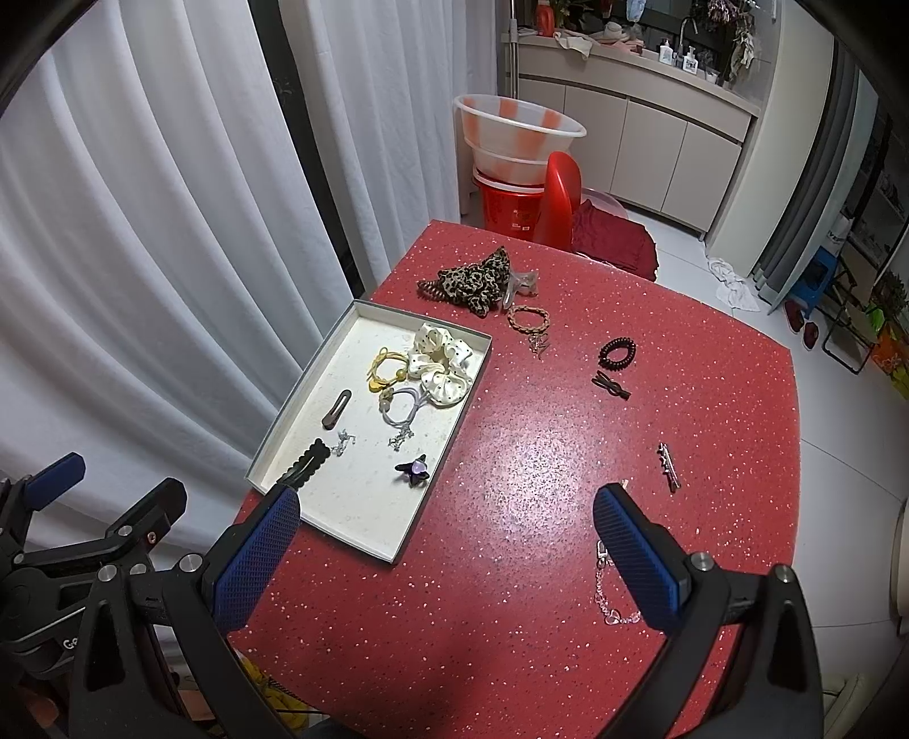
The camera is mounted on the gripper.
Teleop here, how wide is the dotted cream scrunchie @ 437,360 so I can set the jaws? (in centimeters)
8.4 centimeters
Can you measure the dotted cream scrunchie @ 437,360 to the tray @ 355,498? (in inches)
7.6 inches
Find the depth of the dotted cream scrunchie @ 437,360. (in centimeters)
43.7 centimeters
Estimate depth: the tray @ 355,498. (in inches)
14.6 inches
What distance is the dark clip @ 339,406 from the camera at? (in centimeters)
42.4 centimeters
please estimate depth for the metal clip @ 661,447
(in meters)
0.368 meters
